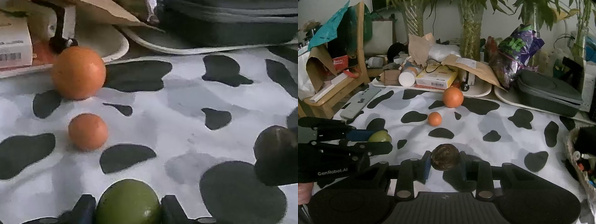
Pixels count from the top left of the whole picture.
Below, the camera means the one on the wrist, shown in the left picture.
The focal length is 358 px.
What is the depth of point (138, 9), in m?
0.454
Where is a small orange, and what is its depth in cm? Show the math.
Location: (87, 131)
Endpoints: (67, 132), (108, 132)
Apparent size = 108 - 67 = 41 px
Real size ≈ 3.2 cm
Distance = focal length × real size / apparent size = 358 × 3.2 / 41 = 27.9 cm
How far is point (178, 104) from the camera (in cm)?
35.1
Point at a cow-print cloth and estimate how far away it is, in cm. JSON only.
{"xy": [180, 109], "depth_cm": 34.4}
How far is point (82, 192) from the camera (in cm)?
25.2
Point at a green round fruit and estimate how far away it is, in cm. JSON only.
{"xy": [127, 220], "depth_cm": 13.5}
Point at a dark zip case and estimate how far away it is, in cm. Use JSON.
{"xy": [233, 18], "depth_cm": 43.1}
